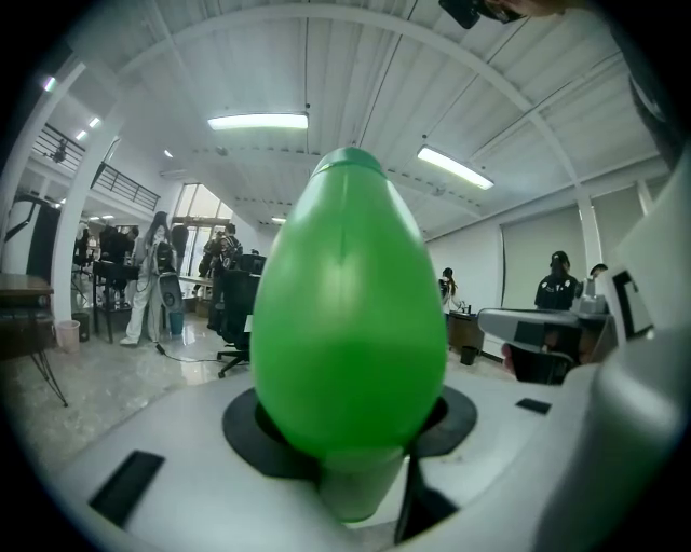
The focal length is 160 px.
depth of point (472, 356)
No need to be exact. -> 209 cm.
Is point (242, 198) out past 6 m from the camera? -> No.
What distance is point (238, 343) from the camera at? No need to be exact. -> 123 cm.
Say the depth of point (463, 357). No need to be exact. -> 219 cm.
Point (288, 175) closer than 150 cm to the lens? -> No.
